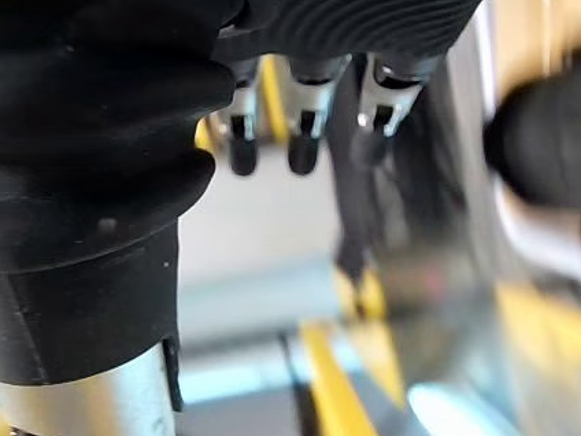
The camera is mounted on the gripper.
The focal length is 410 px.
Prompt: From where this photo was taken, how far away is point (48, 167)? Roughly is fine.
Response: 5 centimetres.

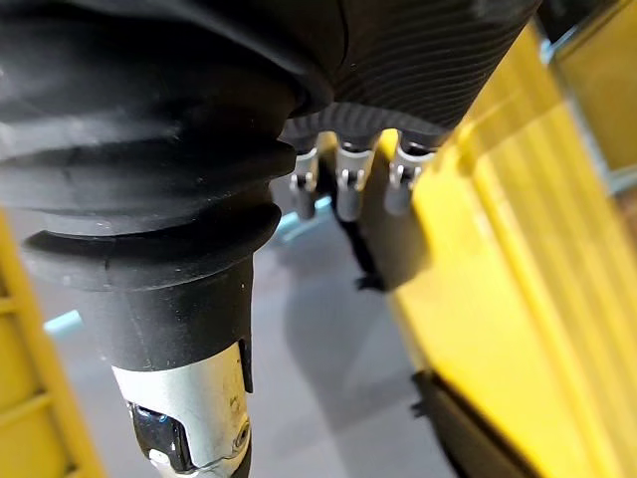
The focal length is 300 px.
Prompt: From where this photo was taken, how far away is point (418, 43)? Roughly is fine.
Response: 7 centimetres.

